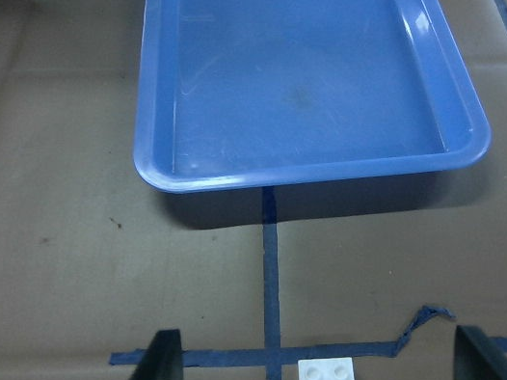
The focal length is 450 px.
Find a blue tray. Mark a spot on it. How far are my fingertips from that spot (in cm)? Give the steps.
Where the fingertips would meet: pixel (316, 342), depth: about 16.0 cm
Blue tray: pixel (298, 64), depth: about 40.7 cm
Ahead = object depth - fingertip depth = 40.7 - 16.0 = 24.7 cm
Right of the fingertips: about 0.0 cm
Down from the fingertips: about -16.1 cm
Straight-line distance = sqrt(ahead^2 + right^2 + down^2) = sqrt(24.7^2 + 0.0^2 + (-16.1)^2) = 29.5 cm
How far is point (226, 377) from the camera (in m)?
0.27
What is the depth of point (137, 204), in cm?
33.4
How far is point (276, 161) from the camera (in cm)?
35.3
